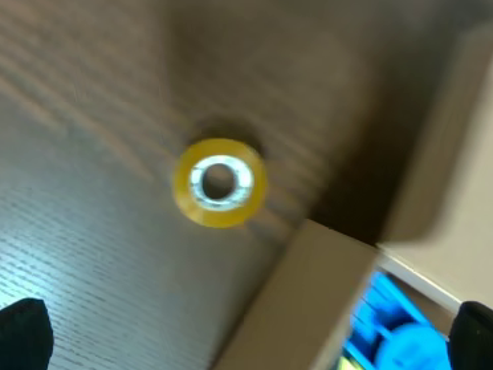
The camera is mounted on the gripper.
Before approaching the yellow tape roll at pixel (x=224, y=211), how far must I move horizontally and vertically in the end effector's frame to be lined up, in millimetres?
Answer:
14mm left, then 70mm down.
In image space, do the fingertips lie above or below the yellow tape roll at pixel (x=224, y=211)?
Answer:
Below.
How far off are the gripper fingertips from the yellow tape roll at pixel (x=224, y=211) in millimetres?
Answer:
Roughly 178mm.
